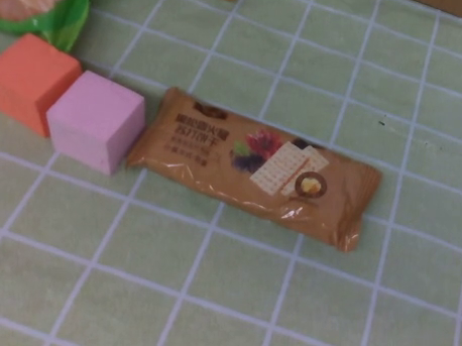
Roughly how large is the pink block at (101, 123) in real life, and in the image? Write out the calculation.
True span ≈ 4.5 cm
Edge pixels: (57, 102), (135, 140)
Span in the image = √((135 - 57)² + (140 - 102)²) = 87 px
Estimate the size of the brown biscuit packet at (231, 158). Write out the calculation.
True span ≈ 13.1 cm
Edge pixels: (150, 126), (363, 211)
Span in the image = √((363 - 150)² + (211 - 126)²) = 229 px
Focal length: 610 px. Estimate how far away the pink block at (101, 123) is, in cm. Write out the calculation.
Distance from the camera = focal length × true span / span in the image = 610 × 4.5 / 87 = 31.6 cm
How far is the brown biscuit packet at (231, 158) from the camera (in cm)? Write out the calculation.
Distance from the camera = focal length × true span / span in the image = 610 × 13.1 / 229 = 34.9 cm
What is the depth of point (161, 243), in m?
0.33
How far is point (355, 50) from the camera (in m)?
0.44
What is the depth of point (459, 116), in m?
0.42
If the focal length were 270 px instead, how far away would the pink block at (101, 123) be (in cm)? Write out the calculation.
Distance from the camera = focal length × true span / span in the image = 270 × 4.5 / 87 = 14.0 cm
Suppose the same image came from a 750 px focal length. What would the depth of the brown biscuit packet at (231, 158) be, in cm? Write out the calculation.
Distance from the camera = focal length × true span / span in the image = 750 × 13.1 / 229 = 42.9 cm
